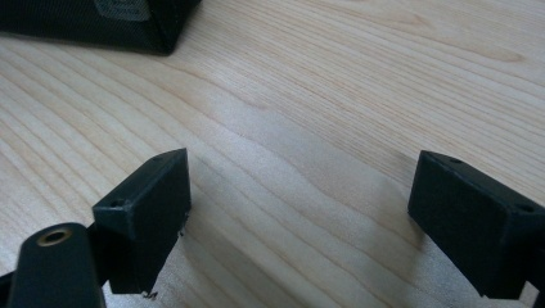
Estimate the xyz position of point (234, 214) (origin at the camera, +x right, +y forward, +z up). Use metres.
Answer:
(-0.013, 0.100, -0.022)

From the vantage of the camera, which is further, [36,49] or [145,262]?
[36,49]

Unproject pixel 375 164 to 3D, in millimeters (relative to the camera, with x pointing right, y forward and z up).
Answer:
(41, 109, -4)

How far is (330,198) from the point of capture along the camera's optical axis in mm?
103

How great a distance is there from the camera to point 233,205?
0.102m

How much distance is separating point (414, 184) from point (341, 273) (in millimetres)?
37

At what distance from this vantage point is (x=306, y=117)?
0.392 ft

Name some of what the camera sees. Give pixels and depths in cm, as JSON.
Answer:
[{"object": "black case", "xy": [127, 22], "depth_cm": 11.6}]

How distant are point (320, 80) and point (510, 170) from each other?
8.4 centimetres

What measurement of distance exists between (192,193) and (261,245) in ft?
0.106

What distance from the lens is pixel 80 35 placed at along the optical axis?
130mm

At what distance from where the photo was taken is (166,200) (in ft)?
0.242

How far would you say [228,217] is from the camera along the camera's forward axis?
0.100 m

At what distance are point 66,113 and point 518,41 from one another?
0.218 metres

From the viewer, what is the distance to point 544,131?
4.53 inches

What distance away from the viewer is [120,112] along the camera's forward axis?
0.122m

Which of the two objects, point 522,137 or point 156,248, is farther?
point 522,137
